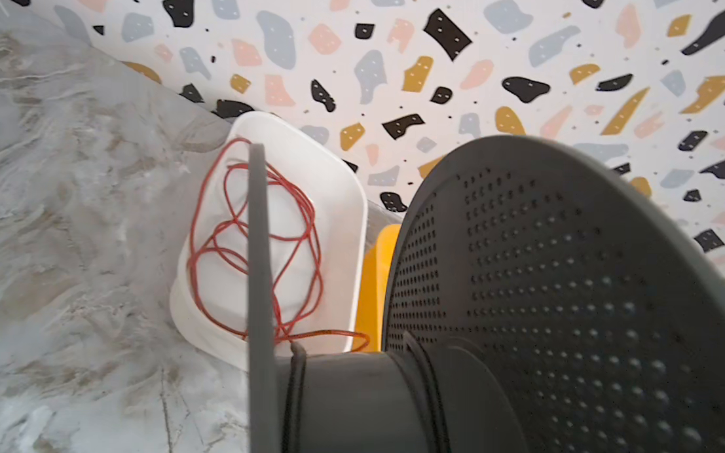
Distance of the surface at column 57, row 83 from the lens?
It's about 38.8cm away.
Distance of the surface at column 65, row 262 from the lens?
It's about 31.6cm away.
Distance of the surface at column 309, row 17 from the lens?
It's about 45.3cm away.
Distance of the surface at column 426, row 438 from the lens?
It's about 10.3cm away.
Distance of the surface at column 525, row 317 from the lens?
It's about 11.0cm away.
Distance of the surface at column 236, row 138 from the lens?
It's about 41.1cm away.
